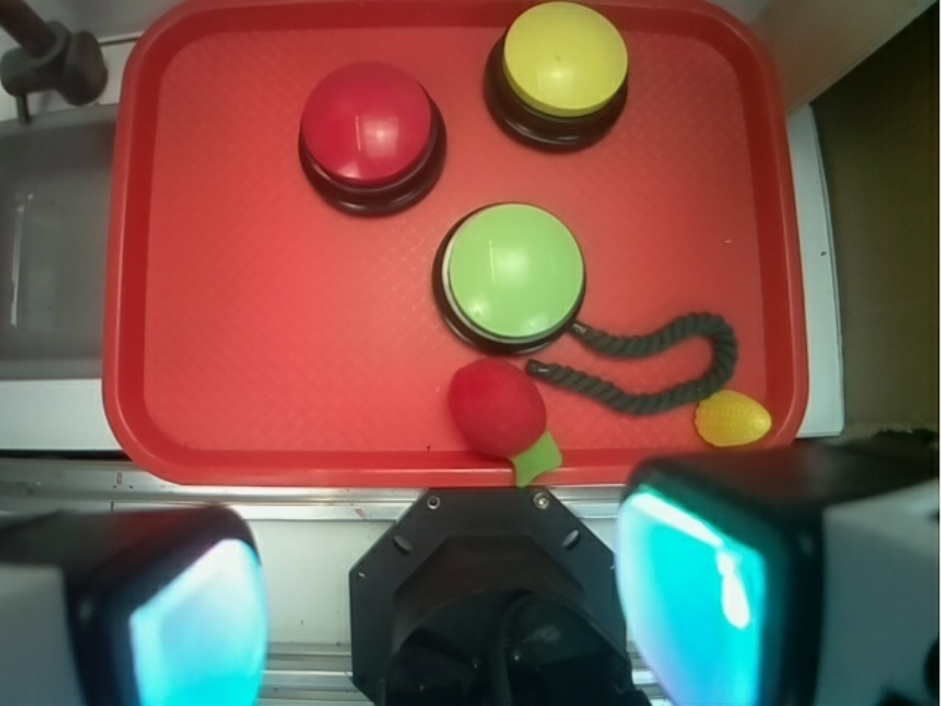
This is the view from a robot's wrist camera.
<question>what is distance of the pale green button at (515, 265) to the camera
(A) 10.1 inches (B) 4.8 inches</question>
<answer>(A) 10.1 inches</answer>
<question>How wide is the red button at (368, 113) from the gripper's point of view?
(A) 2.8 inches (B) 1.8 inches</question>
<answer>(A) 2.8 inches</answer>
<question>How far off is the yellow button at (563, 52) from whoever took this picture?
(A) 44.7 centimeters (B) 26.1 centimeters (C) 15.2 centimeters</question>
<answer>(B) 26.1 centimeters</answer>
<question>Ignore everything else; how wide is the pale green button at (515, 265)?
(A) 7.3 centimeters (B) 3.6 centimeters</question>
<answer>(A) 7.3 centimeters</answer>
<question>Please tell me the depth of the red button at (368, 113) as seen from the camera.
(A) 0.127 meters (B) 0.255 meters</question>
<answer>(B) 0.255 meters</answer>
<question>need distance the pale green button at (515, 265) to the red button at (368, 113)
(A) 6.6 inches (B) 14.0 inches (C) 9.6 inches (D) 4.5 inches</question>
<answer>(D) 4.5 inches</answer>
